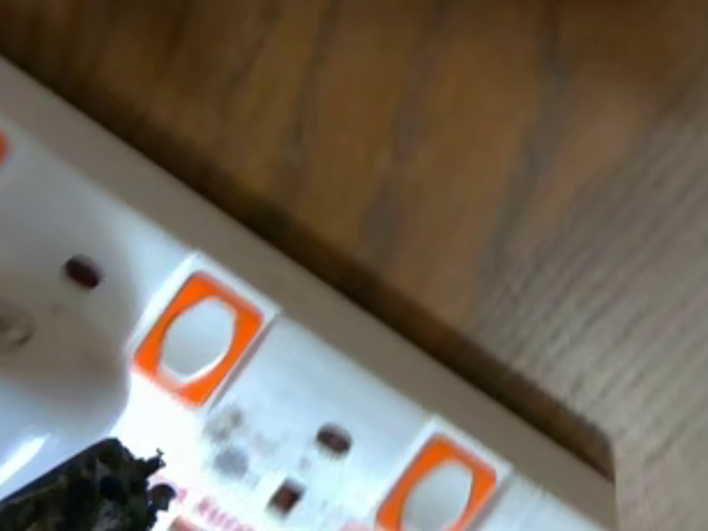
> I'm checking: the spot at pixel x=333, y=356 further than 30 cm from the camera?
Nope.
